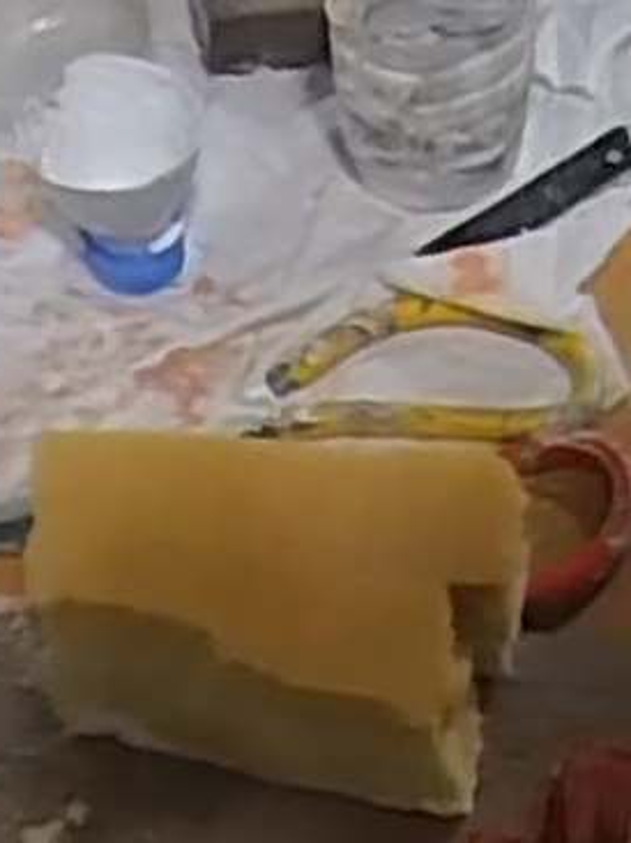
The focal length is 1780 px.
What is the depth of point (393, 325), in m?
0.548
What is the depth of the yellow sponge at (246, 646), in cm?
47.5
